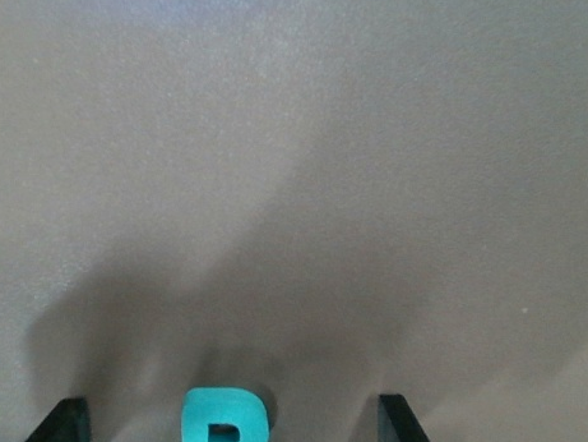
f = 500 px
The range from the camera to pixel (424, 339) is 5.9in.
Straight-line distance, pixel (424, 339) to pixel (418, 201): 1.6in.
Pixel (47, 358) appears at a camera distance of 5.5in.
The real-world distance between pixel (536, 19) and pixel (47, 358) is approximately 6.6in.
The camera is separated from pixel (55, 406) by 5.4in.
